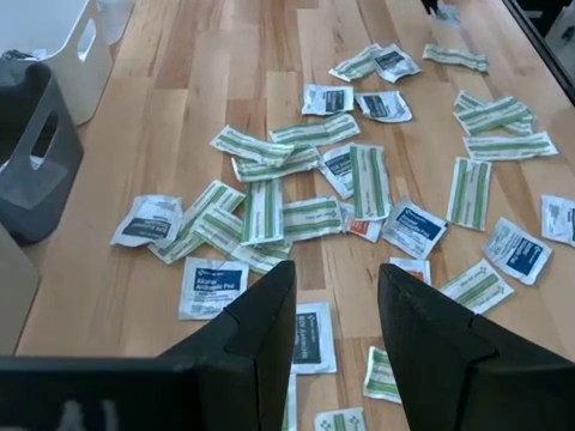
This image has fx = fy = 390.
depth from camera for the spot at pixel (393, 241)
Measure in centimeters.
about 32.7 cm
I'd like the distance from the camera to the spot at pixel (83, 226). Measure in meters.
about 0.337 m
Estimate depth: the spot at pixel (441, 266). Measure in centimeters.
about 31.3 cm
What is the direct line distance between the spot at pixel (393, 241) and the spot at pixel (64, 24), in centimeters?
about 42.9 cm
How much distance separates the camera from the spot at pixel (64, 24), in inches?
about 17.5 in
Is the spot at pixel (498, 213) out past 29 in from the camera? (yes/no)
no
